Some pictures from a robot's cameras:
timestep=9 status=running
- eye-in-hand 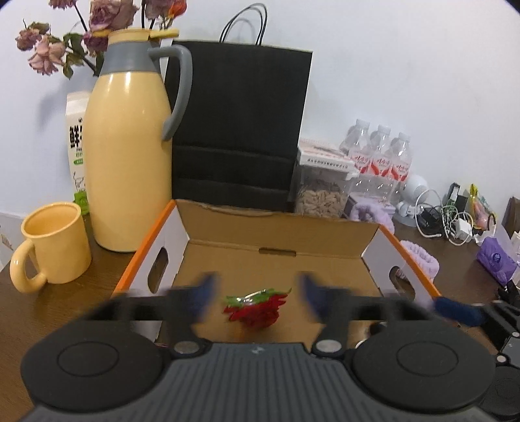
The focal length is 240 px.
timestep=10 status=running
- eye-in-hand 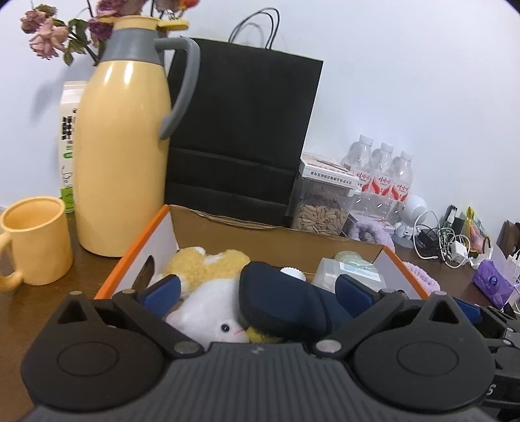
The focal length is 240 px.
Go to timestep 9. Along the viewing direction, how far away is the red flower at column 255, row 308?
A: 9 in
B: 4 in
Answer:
A
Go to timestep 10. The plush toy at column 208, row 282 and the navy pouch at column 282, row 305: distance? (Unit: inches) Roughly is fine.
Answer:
3 in
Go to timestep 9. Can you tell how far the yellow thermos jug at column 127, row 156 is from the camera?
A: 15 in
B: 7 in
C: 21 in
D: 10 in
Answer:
D
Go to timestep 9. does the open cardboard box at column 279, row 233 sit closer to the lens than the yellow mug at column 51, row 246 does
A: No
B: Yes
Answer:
A
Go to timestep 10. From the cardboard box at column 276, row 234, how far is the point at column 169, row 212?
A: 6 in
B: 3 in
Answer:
A
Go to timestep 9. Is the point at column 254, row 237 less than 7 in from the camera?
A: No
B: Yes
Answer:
A
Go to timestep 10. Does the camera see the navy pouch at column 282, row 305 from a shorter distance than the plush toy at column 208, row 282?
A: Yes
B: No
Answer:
A
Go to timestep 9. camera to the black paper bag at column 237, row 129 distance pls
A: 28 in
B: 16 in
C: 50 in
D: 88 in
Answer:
B
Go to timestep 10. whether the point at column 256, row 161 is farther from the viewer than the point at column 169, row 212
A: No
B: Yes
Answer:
B
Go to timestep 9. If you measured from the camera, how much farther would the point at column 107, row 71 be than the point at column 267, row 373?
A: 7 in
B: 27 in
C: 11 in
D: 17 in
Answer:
A
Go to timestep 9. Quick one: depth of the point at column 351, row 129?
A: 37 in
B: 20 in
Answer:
B
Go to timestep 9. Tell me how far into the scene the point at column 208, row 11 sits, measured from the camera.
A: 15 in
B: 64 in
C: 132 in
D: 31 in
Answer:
A
